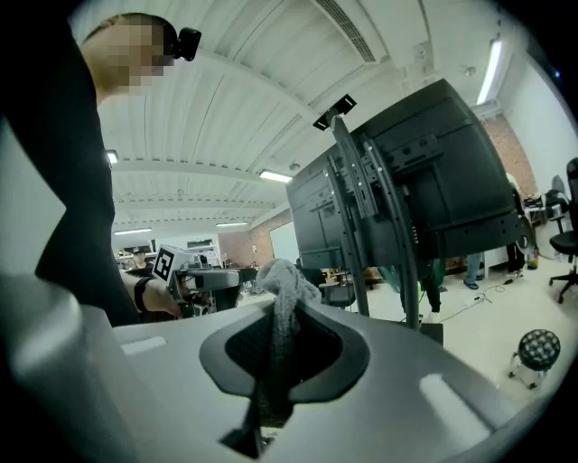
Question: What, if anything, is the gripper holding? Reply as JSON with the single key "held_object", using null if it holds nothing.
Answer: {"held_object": "grey cloth"}

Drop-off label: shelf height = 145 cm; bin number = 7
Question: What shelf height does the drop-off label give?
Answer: 145 cm

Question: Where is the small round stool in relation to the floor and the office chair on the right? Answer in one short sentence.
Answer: The stool is on the floor, below and in front of the office chair.

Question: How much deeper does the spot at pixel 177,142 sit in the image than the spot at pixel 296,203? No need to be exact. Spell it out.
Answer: Four hundred thirteen millimetres

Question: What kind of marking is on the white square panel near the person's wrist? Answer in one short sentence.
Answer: It has a black, blocky square marker printed on it.

